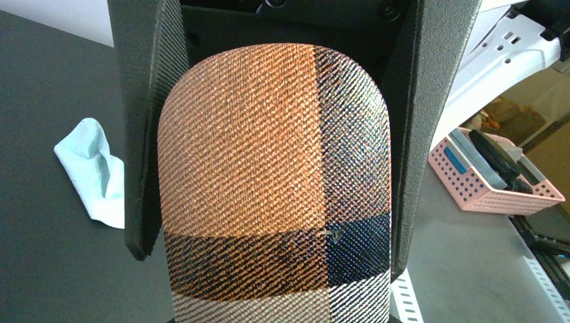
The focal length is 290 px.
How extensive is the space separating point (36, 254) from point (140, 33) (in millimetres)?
315

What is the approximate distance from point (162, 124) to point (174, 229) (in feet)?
0.09

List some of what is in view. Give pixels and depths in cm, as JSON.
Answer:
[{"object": "pink perforated basket", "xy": [497, 192], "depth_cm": 59.0}, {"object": "cloth", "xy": [91, 171], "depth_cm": 35.4}]

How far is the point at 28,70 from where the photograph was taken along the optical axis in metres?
0.43

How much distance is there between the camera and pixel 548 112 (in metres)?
2.84

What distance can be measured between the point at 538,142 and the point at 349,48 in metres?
3.75

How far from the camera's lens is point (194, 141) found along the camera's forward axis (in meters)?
0.07

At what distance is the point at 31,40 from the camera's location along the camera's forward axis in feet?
1.57

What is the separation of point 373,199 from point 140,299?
1.007 feet

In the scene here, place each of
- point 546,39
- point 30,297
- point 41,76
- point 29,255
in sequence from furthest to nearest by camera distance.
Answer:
point 41,76
point 546,39
point 29,255
point 30,297

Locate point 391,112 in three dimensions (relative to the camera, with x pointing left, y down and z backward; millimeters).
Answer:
(-32, -16, -88)

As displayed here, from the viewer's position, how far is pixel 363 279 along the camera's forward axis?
0.228 feet

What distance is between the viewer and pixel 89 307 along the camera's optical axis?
0.27 meters

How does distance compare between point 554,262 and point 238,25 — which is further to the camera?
point 554,262

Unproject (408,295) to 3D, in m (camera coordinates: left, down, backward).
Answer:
(-0.176, 0.190, -0.422)

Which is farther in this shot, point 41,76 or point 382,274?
point 41,76

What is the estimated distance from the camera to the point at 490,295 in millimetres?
489

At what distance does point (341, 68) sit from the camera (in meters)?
0.07
